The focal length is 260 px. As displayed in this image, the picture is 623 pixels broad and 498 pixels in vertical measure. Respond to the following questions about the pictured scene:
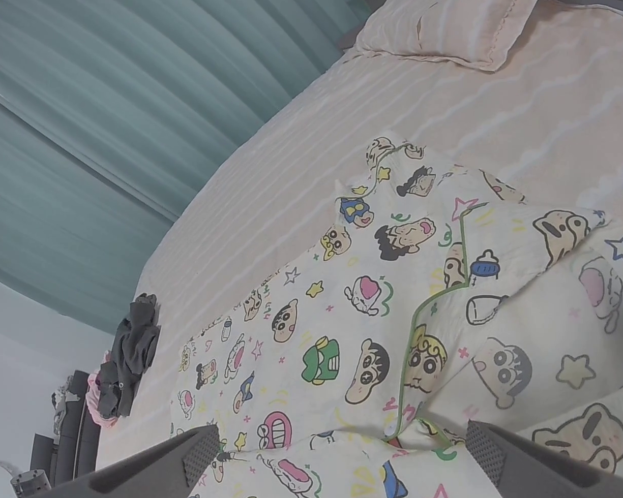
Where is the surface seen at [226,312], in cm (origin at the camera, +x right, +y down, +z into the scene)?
(-14.3, 10.2, 42.2)

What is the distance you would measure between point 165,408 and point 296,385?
365 mm

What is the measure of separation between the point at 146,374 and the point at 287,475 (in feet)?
1.953

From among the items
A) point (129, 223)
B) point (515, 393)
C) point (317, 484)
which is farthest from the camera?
point (129, 223)

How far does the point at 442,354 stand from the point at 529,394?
0.199 feet

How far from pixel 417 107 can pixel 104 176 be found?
177.5 cm

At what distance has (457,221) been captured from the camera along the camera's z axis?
0.621 feet

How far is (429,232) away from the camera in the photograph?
232 millimetres

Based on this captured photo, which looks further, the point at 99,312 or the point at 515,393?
the point at 99,312

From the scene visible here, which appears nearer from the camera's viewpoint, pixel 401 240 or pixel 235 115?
pixel 401 240

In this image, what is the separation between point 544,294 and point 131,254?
219.1 centimetres

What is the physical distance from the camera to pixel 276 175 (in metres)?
0.622

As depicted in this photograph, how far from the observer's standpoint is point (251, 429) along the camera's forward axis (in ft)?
0.776

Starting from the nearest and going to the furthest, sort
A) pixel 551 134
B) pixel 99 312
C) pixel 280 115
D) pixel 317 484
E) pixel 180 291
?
1. pixel 317 484
2. pixel 551 134
3. pixel 180 291
4. pixel 280 115
5. pixel 99 312

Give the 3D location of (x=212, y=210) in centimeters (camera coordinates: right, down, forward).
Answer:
(-34.1, -14.0, 89.9)

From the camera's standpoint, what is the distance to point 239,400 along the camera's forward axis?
0.926ft

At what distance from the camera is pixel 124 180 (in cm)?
145.8

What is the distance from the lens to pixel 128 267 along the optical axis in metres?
1.808

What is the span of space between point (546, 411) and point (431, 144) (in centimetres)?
30.7

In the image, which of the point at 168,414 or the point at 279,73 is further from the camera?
the point at 279,73

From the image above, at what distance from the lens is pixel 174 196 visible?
1.599 meters

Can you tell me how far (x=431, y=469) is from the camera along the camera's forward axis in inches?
4.01

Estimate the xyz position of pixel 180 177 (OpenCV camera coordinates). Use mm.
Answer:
(-795, -455, 1538)
